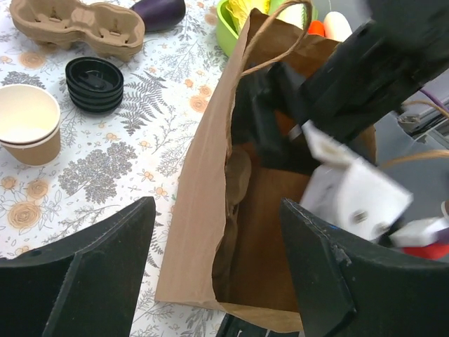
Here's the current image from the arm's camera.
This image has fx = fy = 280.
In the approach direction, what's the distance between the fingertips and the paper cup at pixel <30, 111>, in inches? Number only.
7.9
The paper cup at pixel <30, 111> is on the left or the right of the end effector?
left
